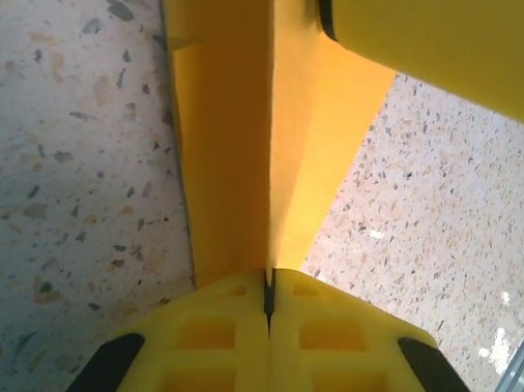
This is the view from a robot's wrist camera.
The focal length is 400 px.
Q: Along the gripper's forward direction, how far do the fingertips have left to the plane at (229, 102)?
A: The plane at (229, 102): 7mm.
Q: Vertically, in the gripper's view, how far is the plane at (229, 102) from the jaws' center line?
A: Roughly 44mm up.
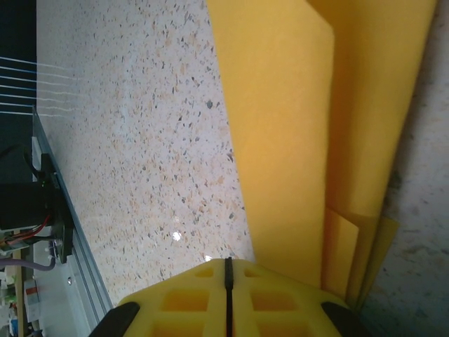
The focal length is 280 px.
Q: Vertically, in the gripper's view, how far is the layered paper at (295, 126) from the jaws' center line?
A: Roughly 50mm up.
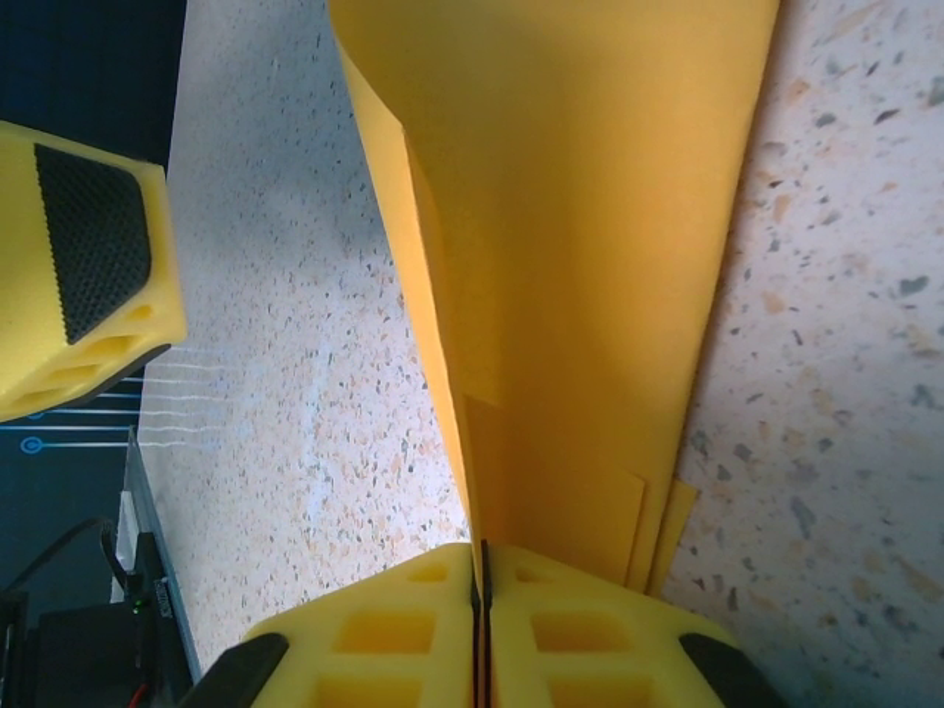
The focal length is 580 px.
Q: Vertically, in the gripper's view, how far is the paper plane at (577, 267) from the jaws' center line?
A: Roughly 46mm up.
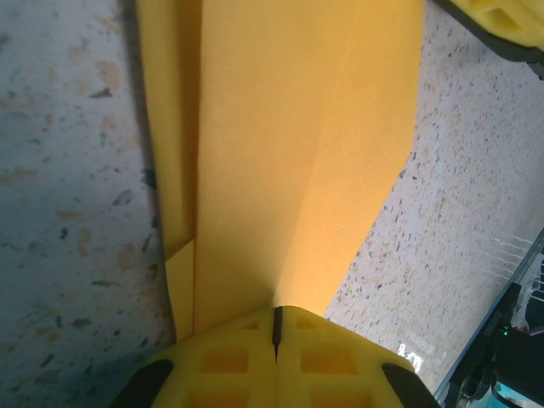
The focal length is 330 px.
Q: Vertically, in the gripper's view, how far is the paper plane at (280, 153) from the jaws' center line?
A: Roughly 48mm up.
